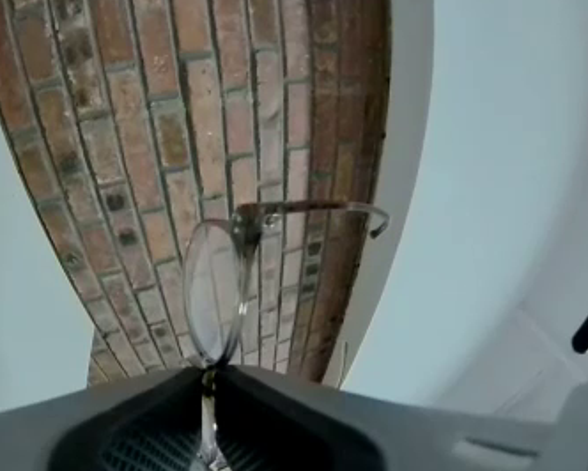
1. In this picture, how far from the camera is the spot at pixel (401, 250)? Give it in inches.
23.0 in
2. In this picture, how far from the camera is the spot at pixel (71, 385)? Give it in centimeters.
33.3 cm
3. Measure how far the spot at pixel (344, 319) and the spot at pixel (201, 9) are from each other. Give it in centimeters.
86.8 cm
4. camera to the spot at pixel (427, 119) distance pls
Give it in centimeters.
43.8 cm
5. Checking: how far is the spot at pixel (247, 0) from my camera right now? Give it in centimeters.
34.5 cm
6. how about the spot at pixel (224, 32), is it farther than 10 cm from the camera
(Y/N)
Y
